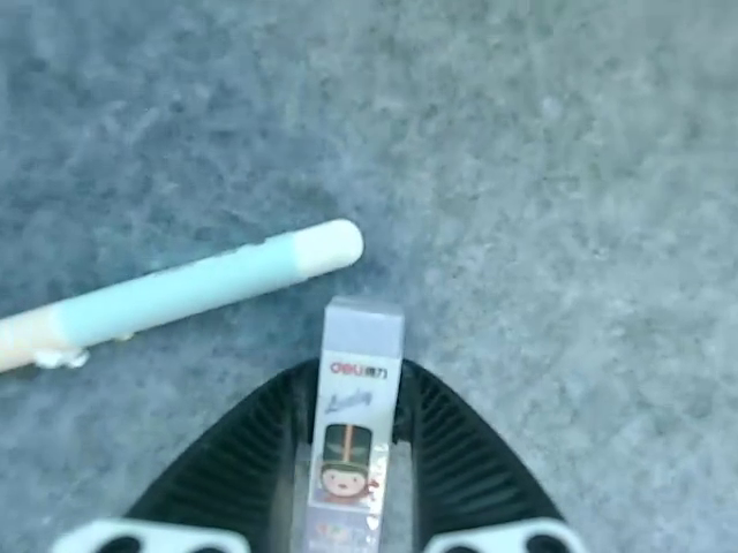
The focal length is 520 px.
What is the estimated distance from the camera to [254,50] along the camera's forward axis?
0.120 meters

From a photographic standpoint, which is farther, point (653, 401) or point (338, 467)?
point (653, 401)

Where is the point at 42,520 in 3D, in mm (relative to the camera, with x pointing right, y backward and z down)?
(-90, -138, 65)

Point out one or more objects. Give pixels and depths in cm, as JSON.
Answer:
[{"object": "eraser", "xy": [352, 427], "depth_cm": 11.0}]

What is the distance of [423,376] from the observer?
0.119 meters

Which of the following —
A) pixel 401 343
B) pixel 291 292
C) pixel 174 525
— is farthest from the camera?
pixel 291 292

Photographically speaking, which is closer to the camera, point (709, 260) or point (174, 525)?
point (174, 525)

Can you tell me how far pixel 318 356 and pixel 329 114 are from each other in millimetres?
60

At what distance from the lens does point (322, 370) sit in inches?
4.29

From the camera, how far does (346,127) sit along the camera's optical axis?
0.124m

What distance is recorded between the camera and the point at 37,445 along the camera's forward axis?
135 millimetres

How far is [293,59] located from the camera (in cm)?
12.1

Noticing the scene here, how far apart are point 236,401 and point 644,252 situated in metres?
0.110

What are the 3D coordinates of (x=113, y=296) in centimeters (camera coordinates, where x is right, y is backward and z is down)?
(-6.2, -12.1, 0.5)

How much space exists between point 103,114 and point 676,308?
0.148 meters

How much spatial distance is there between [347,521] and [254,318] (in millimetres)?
52

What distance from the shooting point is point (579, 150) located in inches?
4.97

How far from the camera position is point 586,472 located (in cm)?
14.0
